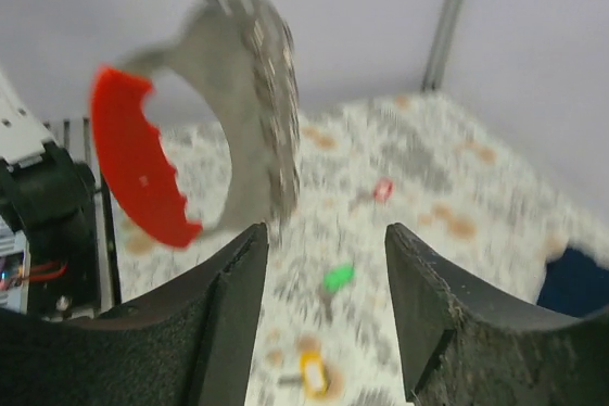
Between the claim that the red tag at column 129, row 168 is further left than the green key at column 339, row 276 and the claim that the green key at column 339, row 276 is further left than the red tag at column 129, row 168, which is correct, the second claim or the first claim?
the first claim
If this photo were printed and then turned round through a full circle, which side would the red tag at column 129, row 168 be on, right or left?
left
In standard image coordinates, where y grows downward, which of the red tag at column 129, row 168 or the green key at column 339, row 276 has the smaller y value?
the red tag
Would a stick that only spans the distance from the camera to the yellow key at column 314, row 376 be long enough to touch the red tag at column 129, row 168 from the camera?
yes
Printing this photo line by line beginning at the top, would the yellow key at column 314, row 376 start printing earlier than the red tag at column 129, row 168?
no
